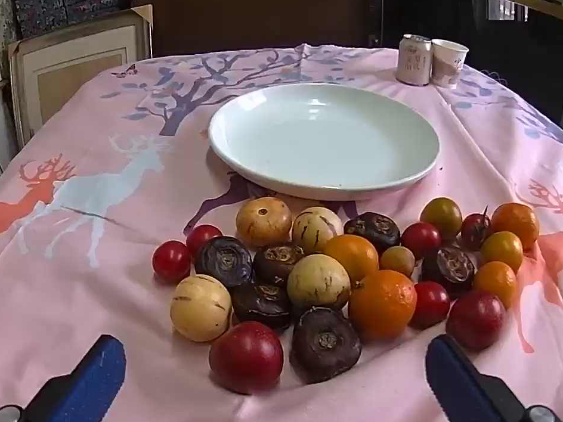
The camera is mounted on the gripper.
Input: The pale tan round fruit at (201, 300) wider than 2.4 inches? Return JSON.
Output: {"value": false}
Input: To land on the white plate at (314, 141), should the pale tan round fruit at (201, 300) move up or down on screen? Return JSON.
Output: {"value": "up"}
Input: Does the dark purple wrinkled fruit at (450, 267) need to be pushed right or left to be horizontally centred in the photo? Return JSON.
Output: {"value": "left"}
Input: On screen, is the dark purple wrinkled fruit at (450, 267) positioned down or up compared with the white plate at (314, 141)? Return JSON.
Output: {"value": "down"}
Input: From the camera's view, does the white plate at (314, 141) sit to the right or to the left of the dark purple wrinkled fruit at (450, 267)? Return JSON.
Output: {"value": "left"}
Input: left or right: which way does the dark purple wrinkled fruit at (450, 267) go to reach the pale tan round fruit at (201, 300)? Return JSON.
Output: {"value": "left"}
Input: Thinking about the dark purple wrinkled fruit at (450, 267), would the white plate at (314, 141) need to go farther away from the camera or closer to the camera to end up in the same spot? Return JSON.
Output: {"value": "closer"}
Input: For the pale tan round fruit at (201, 300) to reach the white plate at (314, 141), which depth direction relative to the camera is needed: farther or closer? Return JSON.
Output: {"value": "farther"}
